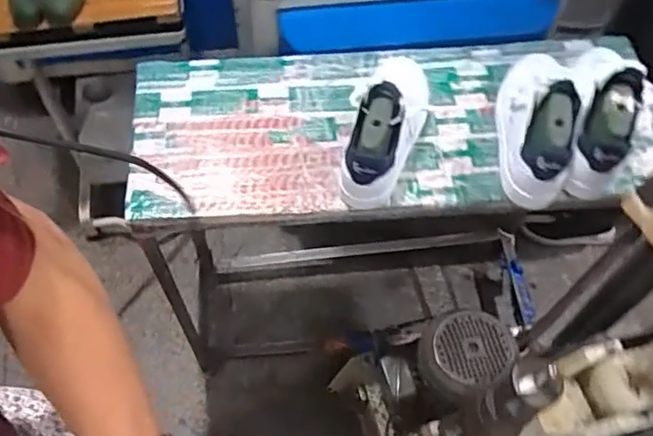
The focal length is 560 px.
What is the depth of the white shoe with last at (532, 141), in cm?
82.5
